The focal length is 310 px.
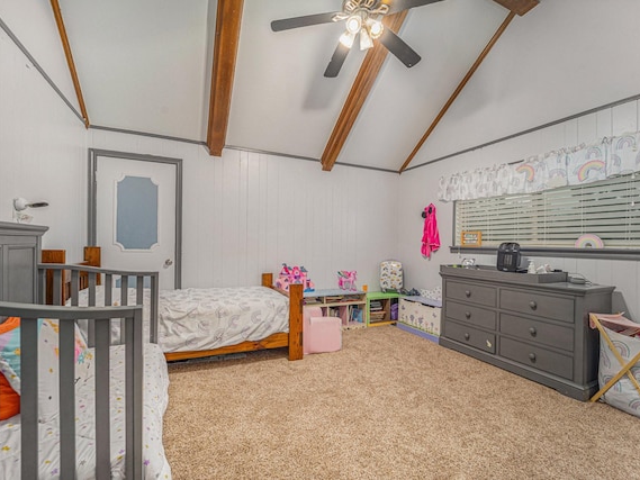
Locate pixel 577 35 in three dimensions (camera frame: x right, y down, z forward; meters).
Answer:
(2.13, -1.69, 2.57)

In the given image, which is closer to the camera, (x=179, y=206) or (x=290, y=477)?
(x=290, y=477)

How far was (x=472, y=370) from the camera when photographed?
108 inches

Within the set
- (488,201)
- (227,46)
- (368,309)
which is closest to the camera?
(227,46)

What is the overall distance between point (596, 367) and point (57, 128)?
14.9 feet

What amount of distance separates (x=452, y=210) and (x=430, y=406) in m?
2.48

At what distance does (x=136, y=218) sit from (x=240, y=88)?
69.4 inches

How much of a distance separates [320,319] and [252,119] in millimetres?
2332

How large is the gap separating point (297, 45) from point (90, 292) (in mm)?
2665

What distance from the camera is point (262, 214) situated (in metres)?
3.94

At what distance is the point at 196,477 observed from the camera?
1.48 meters

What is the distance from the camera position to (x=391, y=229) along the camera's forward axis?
4.78 meters

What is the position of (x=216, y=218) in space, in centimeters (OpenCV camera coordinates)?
(-123, -26, 371)

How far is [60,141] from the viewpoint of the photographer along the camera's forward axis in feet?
8.36

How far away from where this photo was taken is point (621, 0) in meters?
2.30

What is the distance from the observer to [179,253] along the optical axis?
3.50 meters

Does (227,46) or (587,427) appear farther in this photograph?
(227,46)

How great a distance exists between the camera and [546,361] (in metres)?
2.46

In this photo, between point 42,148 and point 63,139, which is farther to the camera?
point 63,139

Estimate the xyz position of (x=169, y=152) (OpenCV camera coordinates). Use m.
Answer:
(-1.70, -0.99, 3.53)

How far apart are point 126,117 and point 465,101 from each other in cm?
372

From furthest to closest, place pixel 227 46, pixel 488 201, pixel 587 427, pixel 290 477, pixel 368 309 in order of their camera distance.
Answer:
pixel 368 309
pixel 488 201
pixel 227 46
pixel 587 427
pixel 290 477

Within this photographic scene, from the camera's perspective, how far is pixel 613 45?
2.40 meters
